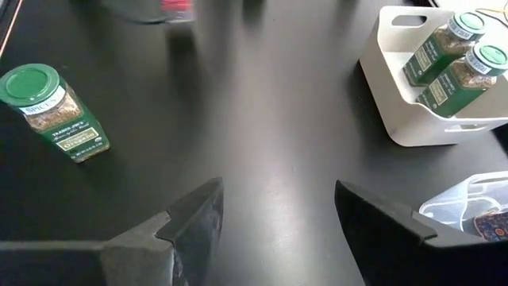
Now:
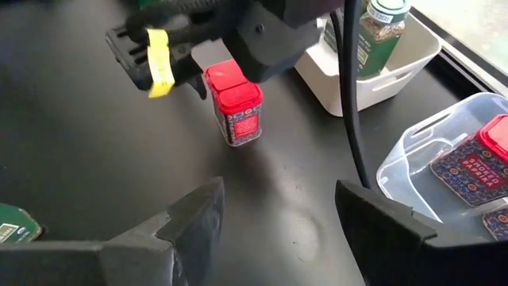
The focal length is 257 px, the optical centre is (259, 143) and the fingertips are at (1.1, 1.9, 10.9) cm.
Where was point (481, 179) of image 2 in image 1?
out of view
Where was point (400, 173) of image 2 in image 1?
[452, 214]
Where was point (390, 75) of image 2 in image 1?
[468, 121]
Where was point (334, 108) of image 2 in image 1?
[400, 134]
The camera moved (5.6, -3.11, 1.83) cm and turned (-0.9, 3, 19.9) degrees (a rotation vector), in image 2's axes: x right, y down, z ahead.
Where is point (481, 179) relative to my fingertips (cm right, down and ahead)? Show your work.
Match in image 1: out of view, so can't triangulate
Estimated depth ≈ 26.3 cm
Right of the camera ≈ 23.0 cm
Down from the camera ≈ 3.7 cm
From the fingertips = (right, down, depth) - fingertips = (23.0, 3.7, 26.3) - (1.1, 1.9, 10.9) = (21.9, 1.8, 15.4) cm
Between the fingers? no
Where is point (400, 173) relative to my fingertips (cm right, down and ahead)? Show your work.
Match in image 1: (452, 214)
Lens distortion: small
Without the rotation = (452, 214) rotated by (0.9, -3, -19.9) degrees = (443, 142)
Parallax in x = 443 - 400 = 43 px
Pixels from centre = 443 - 259 = 184 px
Depth = (focal length * move right - pixels from centre * move ahead) / parallax = (257 * 5.6 - 184 * 1.83) / 43 = (1439.2 - 336.72) / 43 = 1102.48 / 43 = 25.6 cm
Right of the camera ≈ 14.2 cm
Down from the camera ≈ 3.0 cm
From the fingertips = (right, down, depth) - fingertips = (14.2, 3.0, 25.6) - (1.1, 1.9, 10.9) = (13.1, 1.1, 14.7) cm
Between the fingers? no
